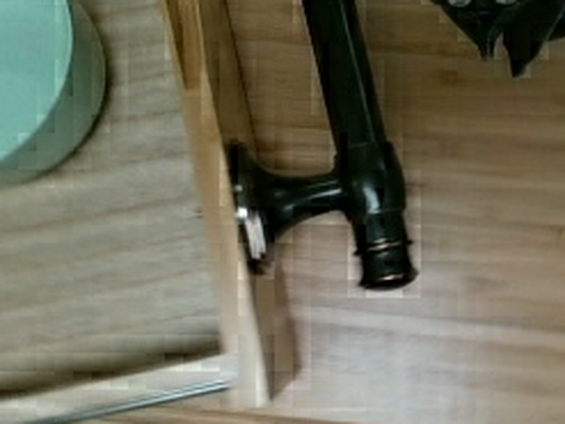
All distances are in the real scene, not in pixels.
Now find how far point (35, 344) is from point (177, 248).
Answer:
7.9 cm
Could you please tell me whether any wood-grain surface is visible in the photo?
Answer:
Yes, wood-grain surfaces are visible in the photo.
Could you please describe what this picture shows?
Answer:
An open wooden drawer with a glossy black bar handle on its front and part of a round, pale green container inside, above a wood-grain surface.
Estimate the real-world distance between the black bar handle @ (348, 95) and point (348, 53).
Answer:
1.8 cm
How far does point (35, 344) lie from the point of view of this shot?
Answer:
35.1 cm
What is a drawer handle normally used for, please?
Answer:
Pulling a drawer open or closed
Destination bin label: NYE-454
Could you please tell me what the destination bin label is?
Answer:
The destination bin label is NYE-454.
